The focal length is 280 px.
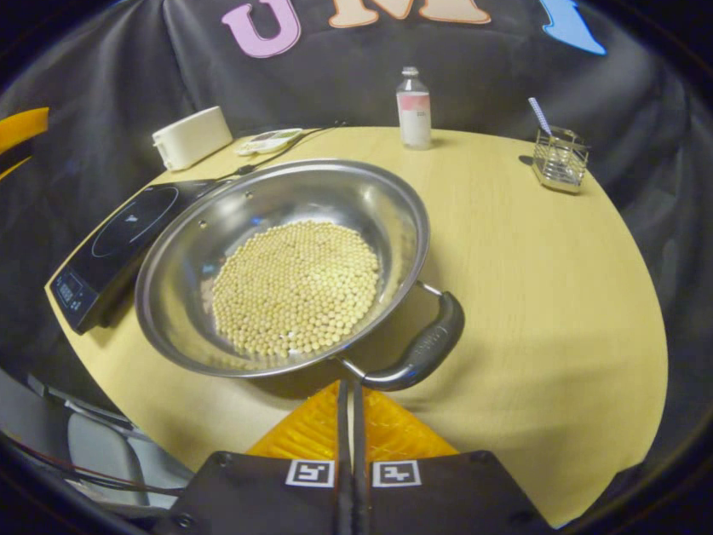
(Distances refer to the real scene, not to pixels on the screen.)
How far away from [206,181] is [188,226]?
194 millimetres

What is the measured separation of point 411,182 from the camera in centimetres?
39.6

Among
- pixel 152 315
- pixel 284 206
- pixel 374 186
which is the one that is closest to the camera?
pixel 152 315

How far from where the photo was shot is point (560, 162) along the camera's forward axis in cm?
31.8

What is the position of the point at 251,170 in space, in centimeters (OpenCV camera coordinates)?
(-21.2, -22.5, 49.5)

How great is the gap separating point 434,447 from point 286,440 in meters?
0.055

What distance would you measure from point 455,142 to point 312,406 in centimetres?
59.5

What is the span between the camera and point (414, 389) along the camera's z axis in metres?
0.183

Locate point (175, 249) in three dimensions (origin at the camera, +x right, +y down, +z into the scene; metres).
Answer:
(-0.194, -0.024, 0.245)

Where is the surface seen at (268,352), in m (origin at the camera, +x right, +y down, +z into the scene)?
(-0.070, 0.077, 0.201)

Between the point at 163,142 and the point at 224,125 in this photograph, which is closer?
the point at 163,142

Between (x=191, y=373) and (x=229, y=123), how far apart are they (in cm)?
90.9

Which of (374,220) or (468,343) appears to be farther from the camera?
(374,220)

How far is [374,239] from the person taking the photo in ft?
0.865

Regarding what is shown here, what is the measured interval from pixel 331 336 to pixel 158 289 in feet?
0.571

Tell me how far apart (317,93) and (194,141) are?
0.366 meters

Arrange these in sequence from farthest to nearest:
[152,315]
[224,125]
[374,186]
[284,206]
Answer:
1. [224,125]
2. [284,206]
3. [374,186]
4. [152,315]

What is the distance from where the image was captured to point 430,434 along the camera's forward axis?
85 mm

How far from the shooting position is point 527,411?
151 millimetres

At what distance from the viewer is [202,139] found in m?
0.597

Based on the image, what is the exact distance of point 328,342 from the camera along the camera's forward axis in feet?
0.661

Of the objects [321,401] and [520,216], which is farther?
[520,216]

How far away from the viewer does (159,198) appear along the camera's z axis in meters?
0.386
